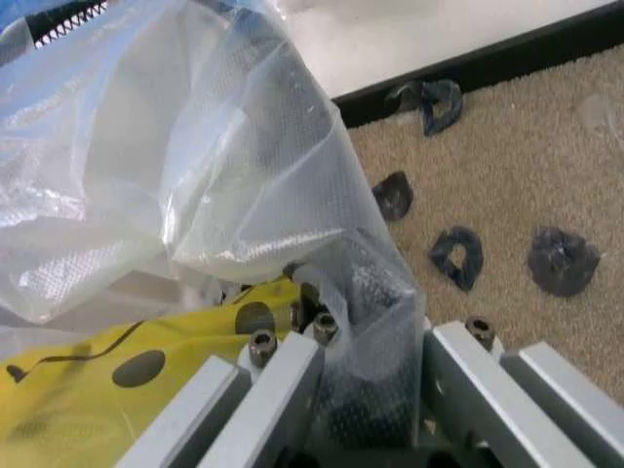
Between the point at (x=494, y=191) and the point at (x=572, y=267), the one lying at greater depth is the point at (x=494, y=191).
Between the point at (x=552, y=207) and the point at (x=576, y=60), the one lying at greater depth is the point at (x=576, y=60).
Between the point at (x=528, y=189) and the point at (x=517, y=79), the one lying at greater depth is the point at (x=517, y=79).
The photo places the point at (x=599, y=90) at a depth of 404 millimetres.
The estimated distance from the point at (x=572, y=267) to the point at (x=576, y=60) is 238 millimetres.
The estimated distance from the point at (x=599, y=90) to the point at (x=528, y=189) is 141 millimetres.
